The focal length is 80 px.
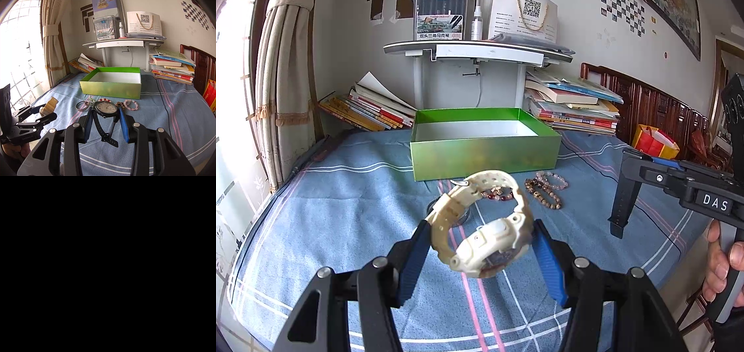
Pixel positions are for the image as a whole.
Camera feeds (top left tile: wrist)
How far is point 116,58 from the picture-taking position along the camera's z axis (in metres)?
0.68

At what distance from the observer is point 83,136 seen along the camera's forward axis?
0.06 metres

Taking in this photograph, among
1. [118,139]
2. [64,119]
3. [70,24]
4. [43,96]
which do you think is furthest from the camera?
[70,24]

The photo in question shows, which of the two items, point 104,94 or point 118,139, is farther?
point 104,94

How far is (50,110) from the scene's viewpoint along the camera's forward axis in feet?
0.49

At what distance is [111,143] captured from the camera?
10.1 cm

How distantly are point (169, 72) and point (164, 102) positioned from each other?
22.3cm

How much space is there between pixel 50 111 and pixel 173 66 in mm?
563

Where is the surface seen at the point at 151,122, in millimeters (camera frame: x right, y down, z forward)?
(141, 108, 220)

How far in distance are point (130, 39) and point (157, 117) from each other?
1.161 feet

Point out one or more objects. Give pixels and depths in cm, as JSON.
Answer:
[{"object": "black watch", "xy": [106, 108], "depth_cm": 11.3}]

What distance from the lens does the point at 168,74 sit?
0.40 m

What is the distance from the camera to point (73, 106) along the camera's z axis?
1.099ft

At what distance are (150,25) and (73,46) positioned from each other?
67.8 centimetres

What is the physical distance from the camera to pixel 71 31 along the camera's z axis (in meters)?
0.61

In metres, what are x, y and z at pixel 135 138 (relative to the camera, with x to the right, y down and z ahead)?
(0.024, 0.044, 0.060)

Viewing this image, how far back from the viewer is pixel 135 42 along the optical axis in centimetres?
33.2

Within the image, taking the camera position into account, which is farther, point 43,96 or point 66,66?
point 66,66
